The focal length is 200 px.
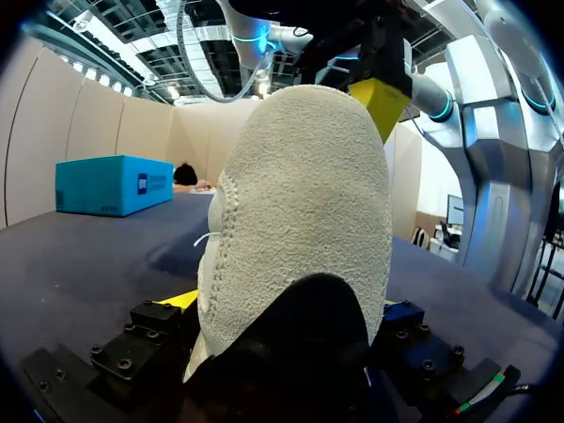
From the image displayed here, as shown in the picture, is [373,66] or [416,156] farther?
[416,156]

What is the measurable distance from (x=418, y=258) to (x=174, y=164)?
2806 millimetres

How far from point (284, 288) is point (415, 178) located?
3220 mm

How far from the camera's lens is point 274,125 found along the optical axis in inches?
2.19

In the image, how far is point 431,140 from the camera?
50.4 cm

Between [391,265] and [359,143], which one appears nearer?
[359,143]

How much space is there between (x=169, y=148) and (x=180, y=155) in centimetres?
23.6

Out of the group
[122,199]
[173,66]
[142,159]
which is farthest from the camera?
[173,66]

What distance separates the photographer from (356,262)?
53 mm

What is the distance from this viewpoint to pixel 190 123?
2.30 m

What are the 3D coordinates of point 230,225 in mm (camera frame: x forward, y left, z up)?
(56, 15, -4)

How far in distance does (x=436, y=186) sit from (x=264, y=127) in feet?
10.42

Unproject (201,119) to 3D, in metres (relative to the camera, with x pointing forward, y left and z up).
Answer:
(2.287, 1.057, 1.225)

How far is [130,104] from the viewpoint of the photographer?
1.67 m

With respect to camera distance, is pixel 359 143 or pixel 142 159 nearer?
pixel 359 143

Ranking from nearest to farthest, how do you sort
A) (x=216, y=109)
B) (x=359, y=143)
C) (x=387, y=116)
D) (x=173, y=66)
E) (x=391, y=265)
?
(x=359, y=143) < (x=387, y=116) < (x=391, y=265) < (x=216, y=109) < (x=173, y=66)

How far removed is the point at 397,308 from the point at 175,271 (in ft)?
0.64

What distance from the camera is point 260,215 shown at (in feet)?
0.18

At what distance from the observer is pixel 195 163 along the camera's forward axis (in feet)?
7.74

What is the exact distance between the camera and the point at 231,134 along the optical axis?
2.29m

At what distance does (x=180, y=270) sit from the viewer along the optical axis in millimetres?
182

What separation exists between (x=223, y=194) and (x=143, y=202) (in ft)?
1.72

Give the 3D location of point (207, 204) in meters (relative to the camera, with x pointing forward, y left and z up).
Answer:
(0.641, 0.253, 0.025)
